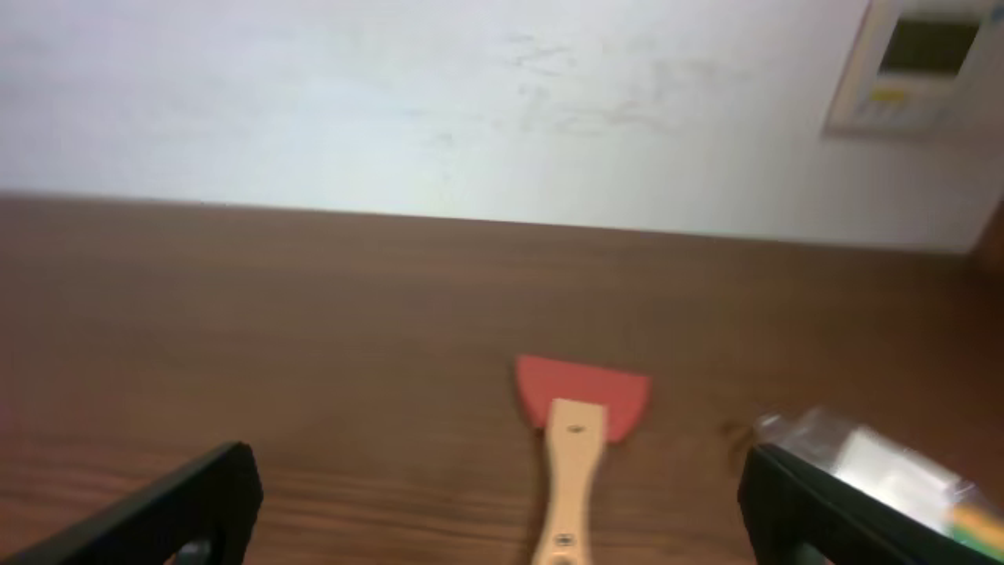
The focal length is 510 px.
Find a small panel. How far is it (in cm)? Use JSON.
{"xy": [909, 63], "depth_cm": 52.0}
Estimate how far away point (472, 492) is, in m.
0.29
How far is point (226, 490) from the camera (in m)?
0.09
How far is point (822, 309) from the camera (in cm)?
48.7
